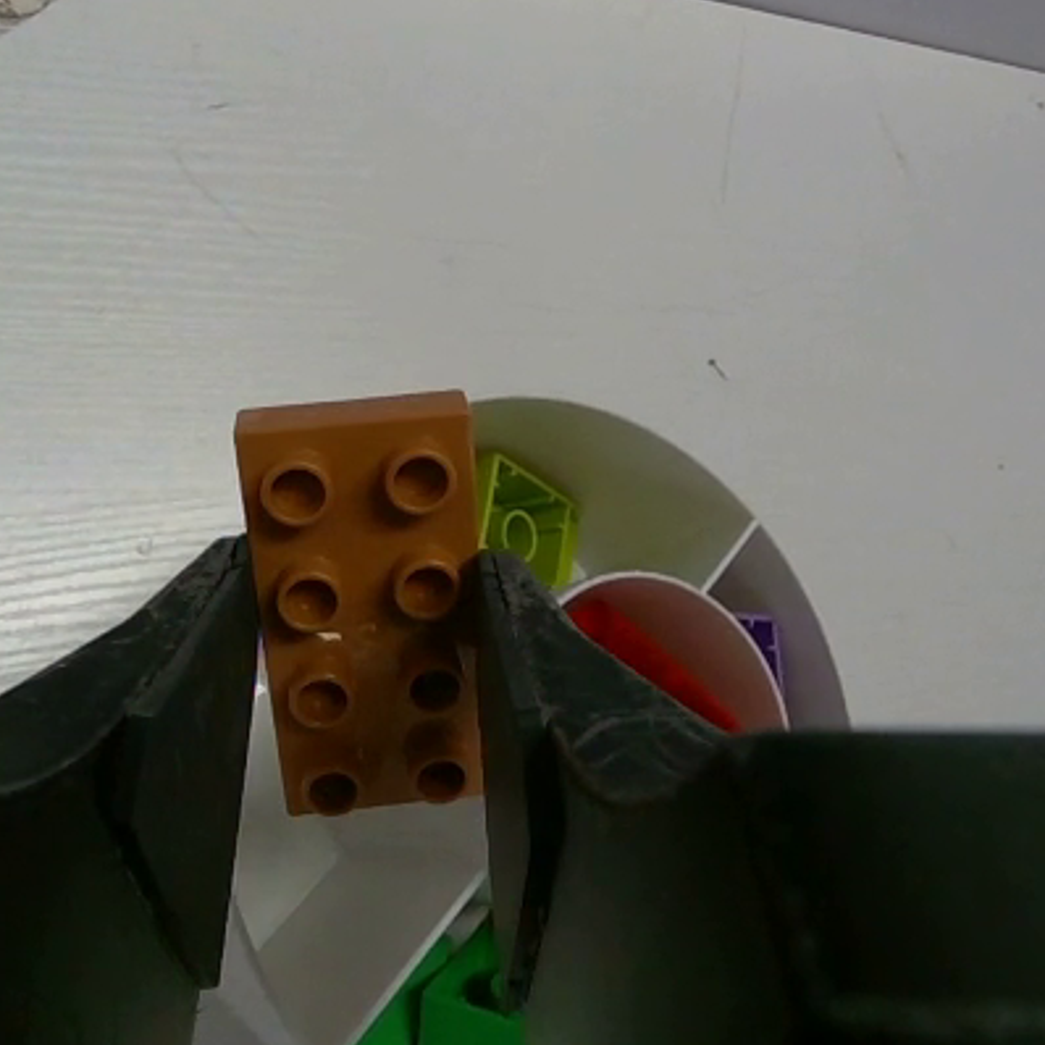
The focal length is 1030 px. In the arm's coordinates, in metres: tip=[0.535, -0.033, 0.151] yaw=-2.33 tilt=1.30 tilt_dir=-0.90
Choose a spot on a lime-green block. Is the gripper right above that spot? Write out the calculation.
Lime-green block: at (526, 521)
Going straight down, the gripper lands at: (368, 569)
Offset right in the image ≈ 0.072 m
Offset up in the image ≈ 0.039 m
Image right, in the arm's axes = (cos(yaw), sin(yaw)) = (cos(-2.33), sin(-2.33)) = (-0.688, -0.725)
Image up, in the arm's axes = (-sin(yaw), cos(yaw)) = (0.725, -0.688)
Move = offset right × image right + offset up × image up = 0.072 × (-0.688, -0.725) + 0.039 × (0.725, -0.688) = (-0.021, -0.079) m
Goal = tip + move = (0.535, -0.033) + (-0.021, -0.079) = (0.514, -0.112) m
Length of the move = √((-0.021)² + (-0.079)²) = 0.082 m
Lined up (within 0.02 m)? 0.082 ≥ 0.02, so no
